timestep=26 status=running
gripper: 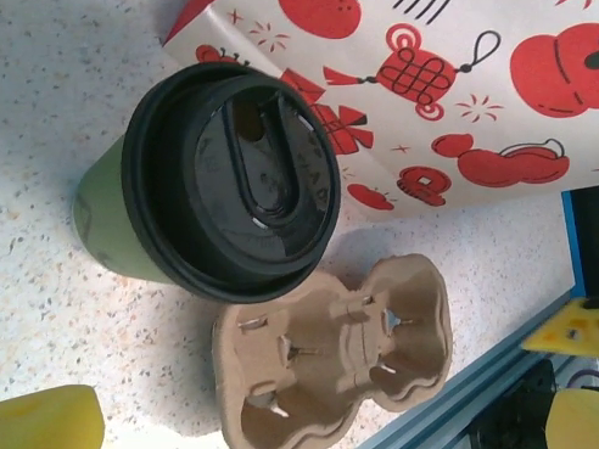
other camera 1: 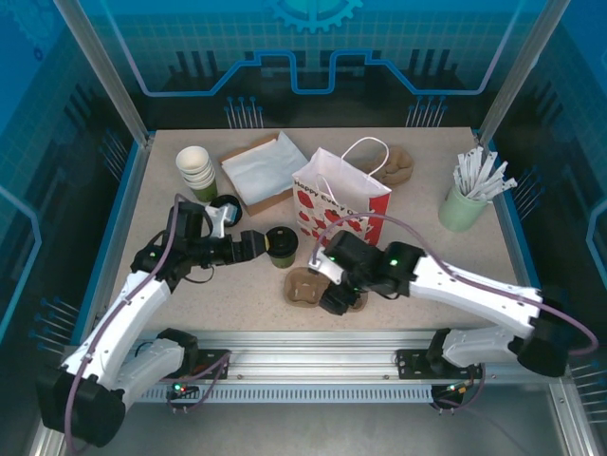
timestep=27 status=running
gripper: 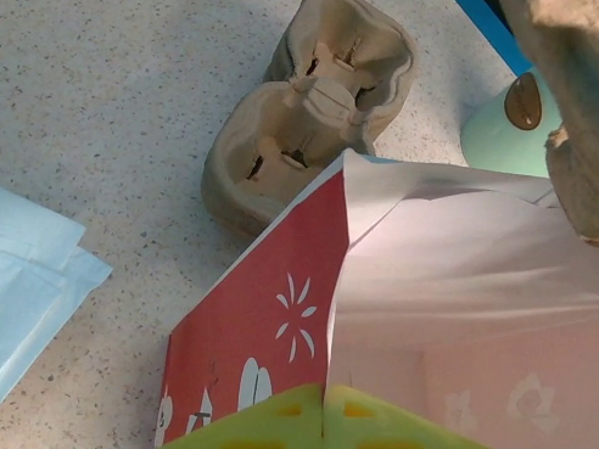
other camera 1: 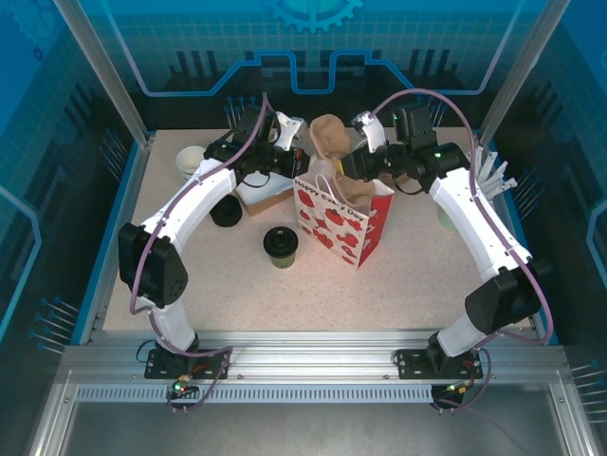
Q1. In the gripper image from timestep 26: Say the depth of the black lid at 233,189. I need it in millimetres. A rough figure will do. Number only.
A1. 156

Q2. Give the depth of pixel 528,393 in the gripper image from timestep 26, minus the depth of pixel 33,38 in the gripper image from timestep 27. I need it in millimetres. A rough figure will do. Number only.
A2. 124

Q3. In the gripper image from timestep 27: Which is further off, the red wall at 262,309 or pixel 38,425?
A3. pixel 38,425

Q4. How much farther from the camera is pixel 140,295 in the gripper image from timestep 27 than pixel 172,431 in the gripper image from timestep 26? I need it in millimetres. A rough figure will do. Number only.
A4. 72

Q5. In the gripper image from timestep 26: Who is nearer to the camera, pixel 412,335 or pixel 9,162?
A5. pixel 9,162

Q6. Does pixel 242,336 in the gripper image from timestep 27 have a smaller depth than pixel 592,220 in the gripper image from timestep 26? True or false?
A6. true

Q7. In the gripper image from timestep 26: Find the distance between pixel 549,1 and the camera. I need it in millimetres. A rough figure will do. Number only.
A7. 180

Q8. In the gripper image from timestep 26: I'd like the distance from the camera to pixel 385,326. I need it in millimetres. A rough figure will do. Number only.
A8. 378

